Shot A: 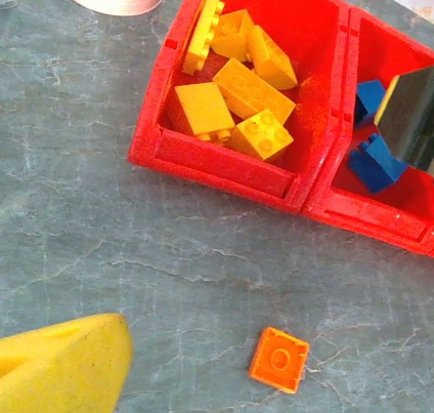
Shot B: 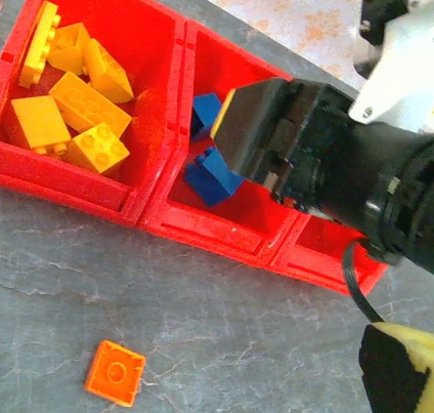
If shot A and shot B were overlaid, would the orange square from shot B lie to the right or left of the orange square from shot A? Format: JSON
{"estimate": "left"}
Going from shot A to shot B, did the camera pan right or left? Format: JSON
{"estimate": "right"}
